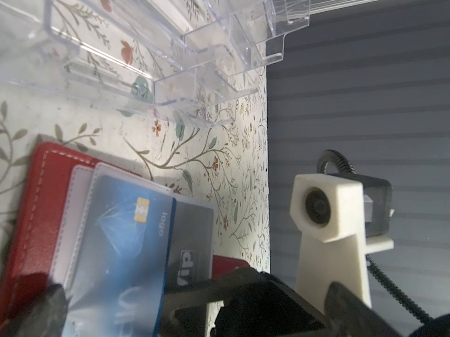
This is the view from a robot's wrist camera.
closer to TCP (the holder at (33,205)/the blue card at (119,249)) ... the blue card
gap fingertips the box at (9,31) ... 0.107 m
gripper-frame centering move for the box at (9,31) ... left: 0.062 m, then up: 0.081 m
